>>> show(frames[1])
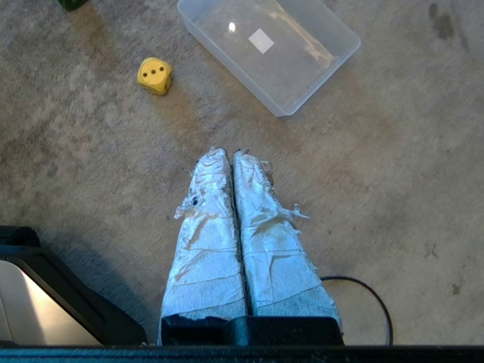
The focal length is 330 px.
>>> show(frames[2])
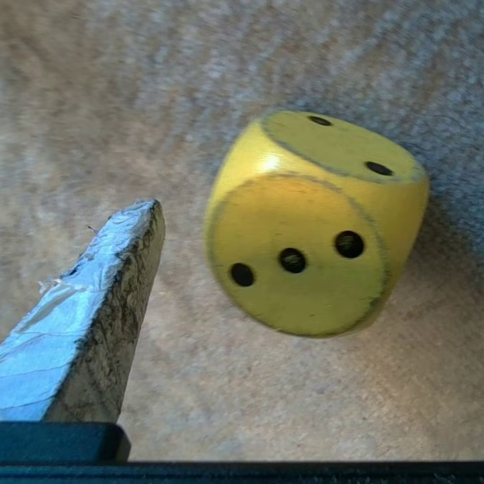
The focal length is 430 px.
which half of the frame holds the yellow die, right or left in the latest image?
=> right
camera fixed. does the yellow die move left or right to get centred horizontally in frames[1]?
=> right
